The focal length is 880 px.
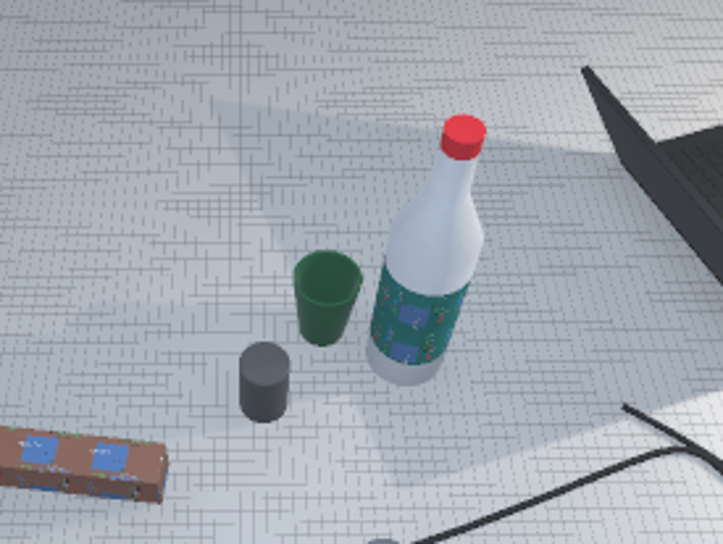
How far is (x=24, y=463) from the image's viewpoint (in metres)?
0.718

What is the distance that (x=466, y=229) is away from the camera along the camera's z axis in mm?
706

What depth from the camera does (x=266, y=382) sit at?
0.763 meters

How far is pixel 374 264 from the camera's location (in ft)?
3.116

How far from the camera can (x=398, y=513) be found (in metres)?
0.780

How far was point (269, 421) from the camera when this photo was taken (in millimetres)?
816

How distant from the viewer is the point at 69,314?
869 mm

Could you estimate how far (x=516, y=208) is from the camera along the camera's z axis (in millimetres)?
1019

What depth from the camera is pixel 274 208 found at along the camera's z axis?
983 mm
